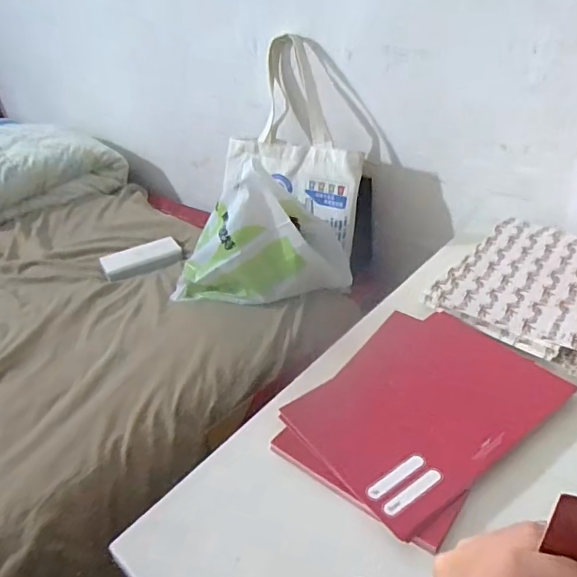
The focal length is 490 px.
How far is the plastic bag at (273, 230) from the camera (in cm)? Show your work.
Edge pixels: (178, 279), (352, 278)
Actual size ≈ 31.5 cm
Apparent size = √((352 - 178)² + (279 - 278)²) = 174 px
Depth = focal length × actual size / apparent size = 490 × 31.5 / 174 = 88.7 cm
